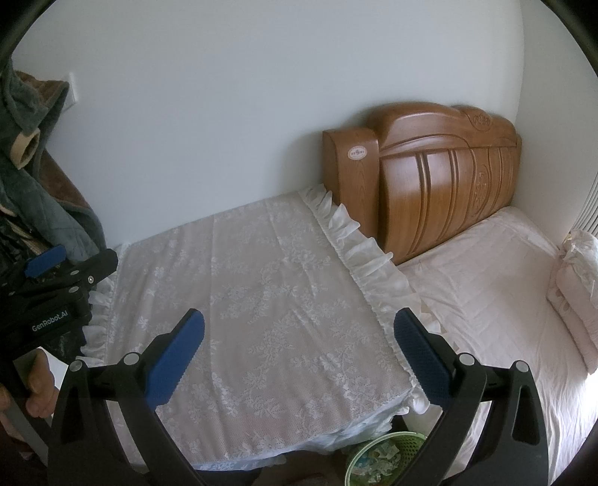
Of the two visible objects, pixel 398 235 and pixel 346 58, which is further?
pixel 398 235

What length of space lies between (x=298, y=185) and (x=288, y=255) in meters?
0.25

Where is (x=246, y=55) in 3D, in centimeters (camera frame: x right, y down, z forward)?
(-11.8, -43.5, 38.4)

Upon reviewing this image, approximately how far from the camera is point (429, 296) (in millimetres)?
713

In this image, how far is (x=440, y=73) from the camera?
1.715 ft

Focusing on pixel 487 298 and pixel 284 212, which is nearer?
pixel 284 212

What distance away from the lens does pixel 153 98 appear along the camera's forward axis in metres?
0.37

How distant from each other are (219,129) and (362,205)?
0.43m

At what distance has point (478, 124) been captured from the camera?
0.62 meters

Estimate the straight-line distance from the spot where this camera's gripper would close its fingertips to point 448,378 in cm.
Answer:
8.8

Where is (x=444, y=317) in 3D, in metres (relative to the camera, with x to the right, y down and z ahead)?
(0.498, 0.244, 0.648)

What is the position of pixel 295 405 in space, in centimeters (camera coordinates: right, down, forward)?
(-0.4, 23.1, 27.8)

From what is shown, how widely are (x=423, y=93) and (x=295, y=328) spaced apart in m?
0.80

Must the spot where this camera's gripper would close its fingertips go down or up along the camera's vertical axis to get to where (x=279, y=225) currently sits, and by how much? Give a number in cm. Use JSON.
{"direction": "up", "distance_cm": 8.6}

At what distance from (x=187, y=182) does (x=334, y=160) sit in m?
0.38

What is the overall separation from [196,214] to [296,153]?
320 mm

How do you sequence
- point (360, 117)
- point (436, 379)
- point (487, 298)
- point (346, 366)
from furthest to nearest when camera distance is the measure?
1. point (487, 298)
2. point (360, 117)
3. point (346, 366)
4. point (436, 379)

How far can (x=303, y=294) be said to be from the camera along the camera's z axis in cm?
41.8

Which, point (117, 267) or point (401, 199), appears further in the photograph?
point (401, 199)

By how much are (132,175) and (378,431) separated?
36.97 inches

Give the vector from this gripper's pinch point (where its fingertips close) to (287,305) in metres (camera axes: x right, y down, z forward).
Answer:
(-0.020, 0.069, 0.274)

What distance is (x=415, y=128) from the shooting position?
1.807 feet

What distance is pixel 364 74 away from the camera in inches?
19.17

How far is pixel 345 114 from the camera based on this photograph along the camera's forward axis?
552 millimetres

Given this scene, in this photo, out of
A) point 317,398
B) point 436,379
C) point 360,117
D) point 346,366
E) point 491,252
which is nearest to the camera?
point 436,379

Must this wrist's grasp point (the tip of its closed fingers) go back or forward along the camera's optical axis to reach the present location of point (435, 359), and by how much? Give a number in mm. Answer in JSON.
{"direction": "back", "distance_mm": 61}

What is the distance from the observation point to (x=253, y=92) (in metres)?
0.45
